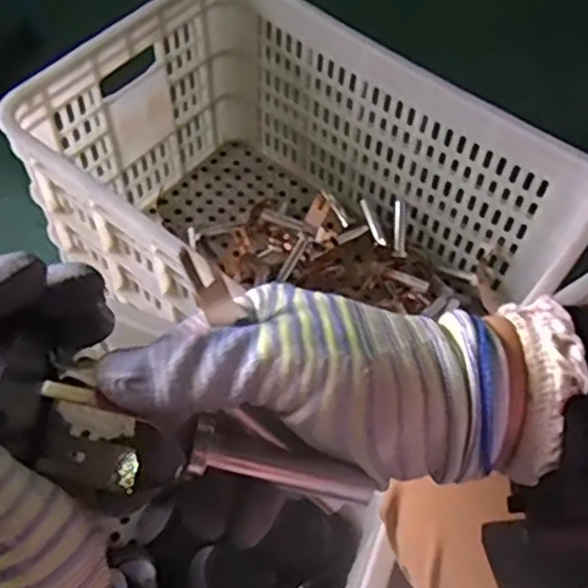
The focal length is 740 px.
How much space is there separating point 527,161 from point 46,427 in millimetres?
586

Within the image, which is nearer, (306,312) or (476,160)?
(306,312)

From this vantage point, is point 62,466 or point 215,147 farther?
point 215,147

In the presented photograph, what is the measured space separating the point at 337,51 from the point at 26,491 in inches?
26.51

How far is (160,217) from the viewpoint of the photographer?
968mm

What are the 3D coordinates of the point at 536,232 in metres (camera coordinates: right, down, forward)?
(0.264, -0.067, 0.796)

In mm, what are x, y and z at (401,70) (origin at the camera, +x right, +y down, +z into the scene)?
(113, -234, 761)

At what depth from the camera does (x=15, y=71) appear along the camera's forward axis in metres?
1.138

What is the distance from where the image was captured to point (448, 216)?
86.6 cm

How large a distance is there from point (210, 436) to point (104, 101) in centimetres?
62.4

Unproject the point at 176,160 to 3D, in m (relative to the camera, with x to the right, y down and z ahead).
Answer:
(-0.157, -0.179, 0.983)

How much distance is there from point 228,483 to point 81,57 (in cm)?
61.1

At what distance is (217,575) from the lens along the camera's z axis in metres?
0.671

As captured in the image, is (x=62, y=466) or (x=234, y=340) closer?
(x=234, y=340)

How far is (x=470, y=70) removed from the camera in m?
2.018

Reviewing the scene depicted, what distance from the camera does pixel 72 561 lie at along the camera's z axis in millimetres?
245

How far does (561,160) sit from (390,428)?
0.537 metres

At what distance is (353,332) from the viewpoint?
25.6cm

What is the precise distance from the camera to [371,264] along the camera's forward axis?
0.901 meters

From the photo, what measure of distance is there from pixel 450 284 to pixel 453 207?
0.365 feet

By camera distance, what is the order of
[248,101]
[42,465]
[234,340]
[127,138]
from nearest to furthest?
[234,340] → [42,465] → [127,138] → [248,101]

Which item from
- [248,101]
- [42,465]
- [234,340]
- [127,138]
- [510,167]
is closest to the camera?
[234,340]

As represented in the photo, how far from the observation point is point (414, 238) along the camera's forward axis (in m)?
0.939
